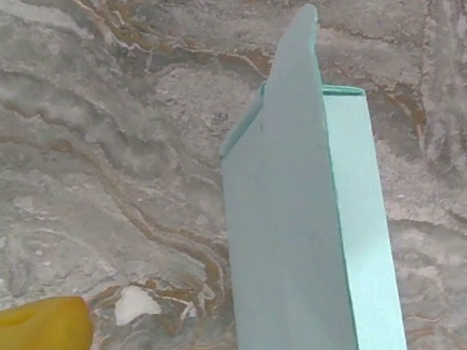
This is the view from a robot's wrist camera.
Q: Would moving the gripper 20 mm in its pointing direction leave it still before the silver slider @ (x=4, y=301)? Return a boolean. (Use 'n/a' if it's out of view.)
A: n/a
Q: Determine the axial distance between the fingertips and the paper box @ (x=312, y=264). (Use 'n/a' if it's out of view.)
A: 45 mm
